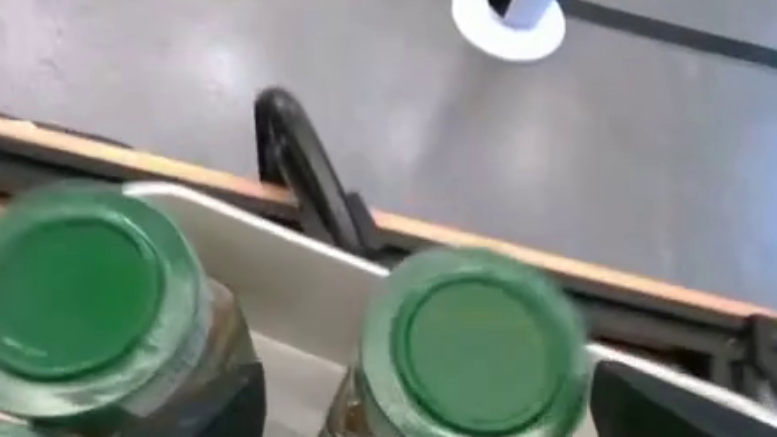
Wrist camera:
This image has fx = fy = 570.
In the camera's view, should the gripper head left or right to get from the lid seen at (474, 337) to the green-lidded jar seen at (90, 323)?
Left

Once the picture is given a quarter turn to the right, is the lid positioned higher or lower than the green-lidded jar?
Lower

